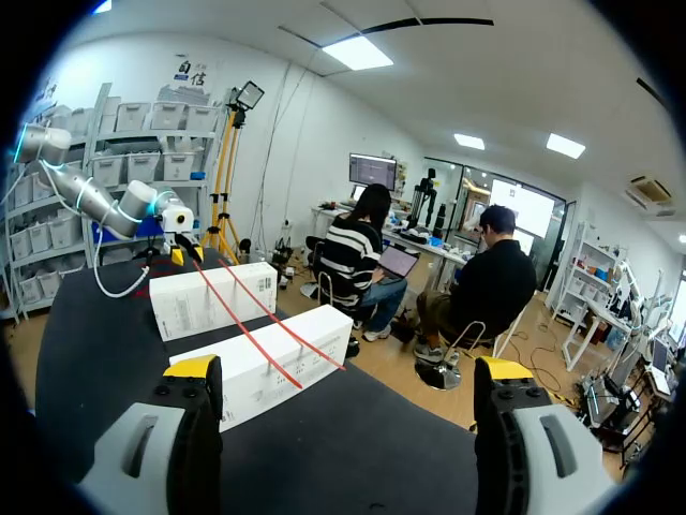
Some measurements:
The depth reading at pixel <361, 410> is three hundred five millimetres.
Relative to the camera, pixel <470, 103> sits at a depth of two thousand two hundred millimetres.
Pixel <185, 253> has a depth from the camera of six hundred eighty-three millimetres.
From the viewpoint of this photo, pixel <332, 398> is three hundred nineteen millimetres away.
